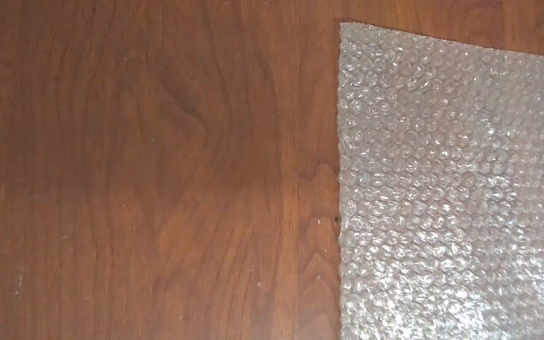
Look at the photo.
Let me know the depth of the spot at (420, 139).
About 9.5 in
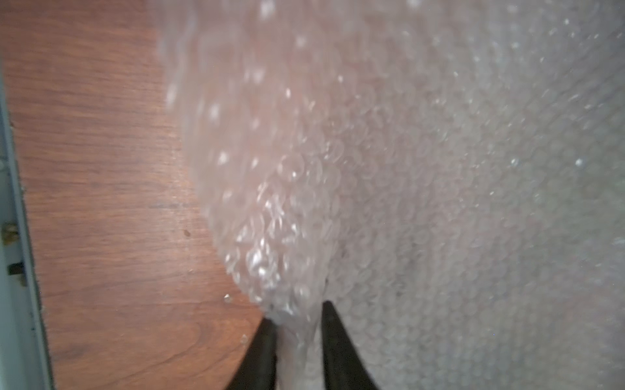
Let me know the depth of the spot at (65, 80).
About 3.6 in
